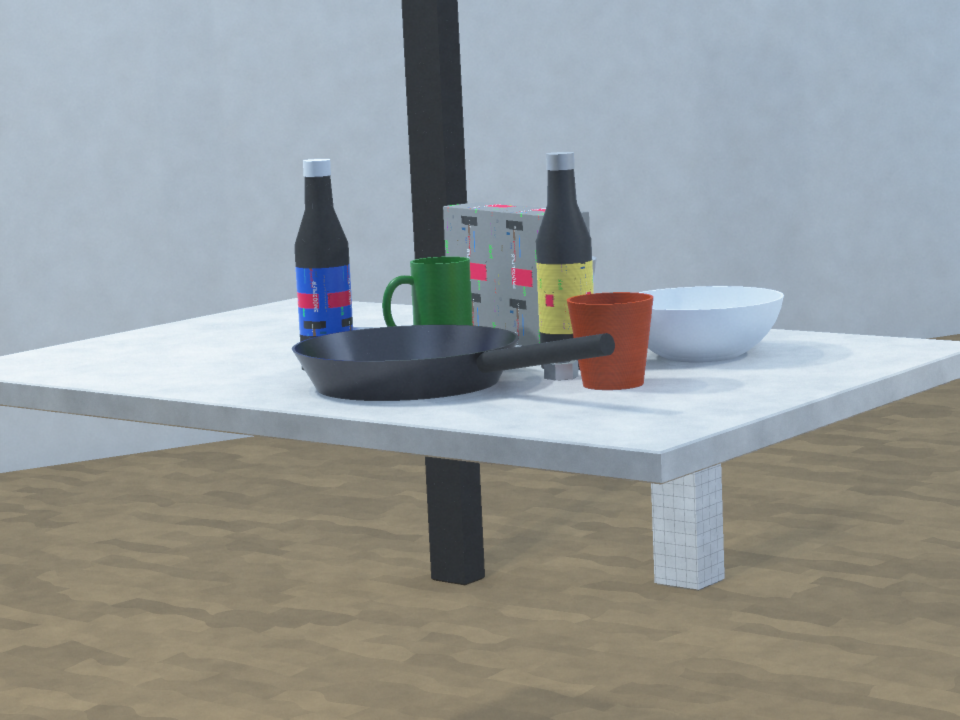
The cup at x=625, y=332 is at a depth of 2.29 meters.
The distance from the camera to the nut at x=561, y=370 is 2.38 meters.
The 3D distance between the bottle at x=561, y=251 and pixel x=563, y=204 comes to 0.05 meters.
